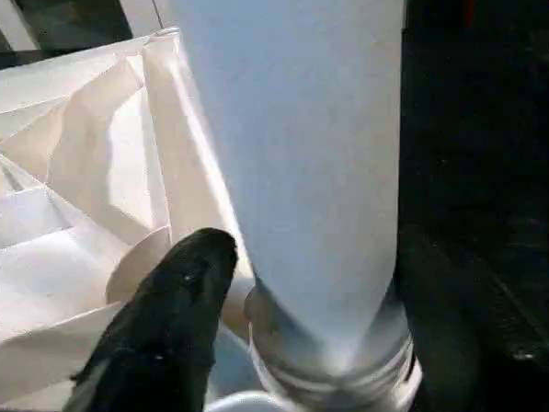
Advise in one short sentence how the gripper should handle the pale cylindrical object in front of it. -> Close the fingers evenly around its smooth sides and lift it gently so that it doesn't slip.
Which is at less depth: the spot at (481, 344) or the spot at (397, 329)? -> Of the spot at (481, 344) and the spot at (397, 329), the shallower in depth is the spot at (481, 344).
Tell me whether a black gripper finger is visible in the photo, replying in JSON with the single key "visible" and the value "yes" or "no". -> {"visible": "yes"}
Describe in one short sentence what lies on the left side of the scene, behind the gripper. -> There is a white, box-like structure with thin dividers forming angled compartments.
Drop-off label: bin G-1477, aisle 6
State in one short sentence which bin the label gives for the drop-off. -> The label gives bin G-1477.
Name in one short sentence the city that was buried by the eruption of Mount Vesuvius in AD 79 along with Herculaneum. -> Pompeii was buried along with Herculaneum.
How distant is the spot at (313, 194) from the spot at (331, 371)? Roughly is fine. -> The direct distance between the spot at (331, 371) and the spot at (313, 194) works out to 0.05 m.
